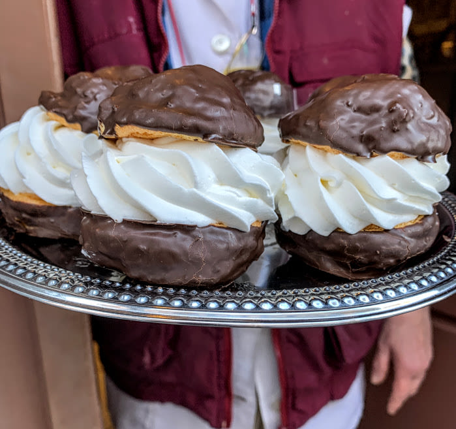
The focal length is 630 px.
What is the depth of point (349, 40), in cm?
92.3
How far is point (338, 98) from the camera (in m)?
0.687
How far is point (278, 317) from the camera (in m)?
0.592
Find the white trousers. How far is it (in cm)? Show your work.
Position in the image: (245, 396)
Edges: (110, 404), (363, 386)
Span in the image = sqrt((363 - 110)^2 + (404 - 386)^2) = 254 px
True span ≈ 36.0 cm
Distance = focal length * true span / span in the image = 630 * 36.0 / 254 = 89.3 cm
